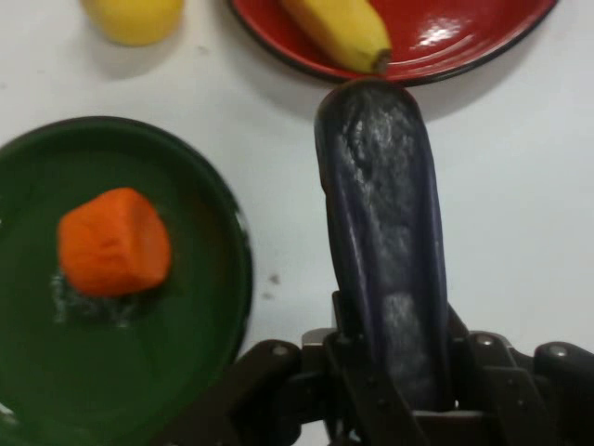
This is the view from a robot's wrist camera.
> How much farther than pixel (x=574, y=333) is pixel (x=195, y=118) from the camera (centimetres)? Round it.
~6 centimeters
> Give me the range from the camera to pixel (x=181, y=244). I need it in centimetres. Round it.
~37 centimeters
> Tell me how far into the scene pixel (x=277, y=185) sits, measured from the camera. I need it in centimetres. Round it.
~38 centimeters
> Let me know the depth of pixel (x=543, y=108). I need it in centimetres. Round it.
~37 centimeters
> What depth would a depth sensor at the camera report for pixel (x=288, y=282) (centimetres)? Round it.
~36 centimeters
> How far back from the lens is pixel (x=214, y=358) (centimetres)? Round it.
~35 centimeters
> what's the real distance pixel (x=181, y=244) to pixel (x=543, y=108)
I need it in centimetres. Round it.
~25 centimeters
